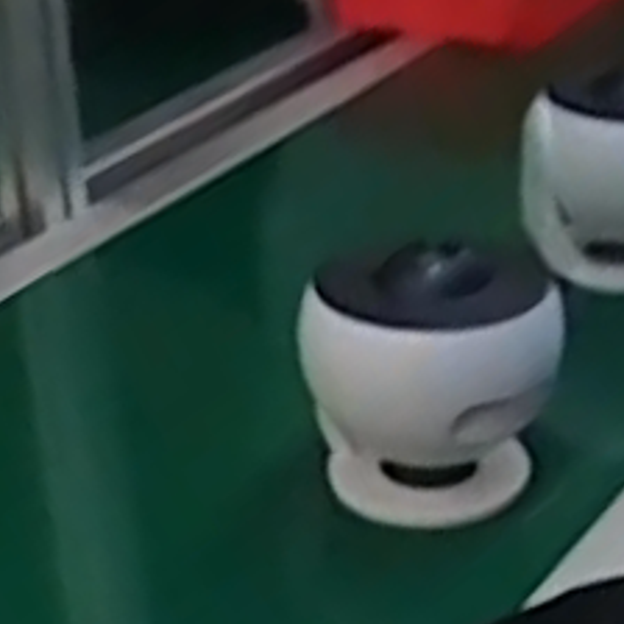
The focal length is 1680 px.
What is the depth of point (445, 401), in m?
0.742
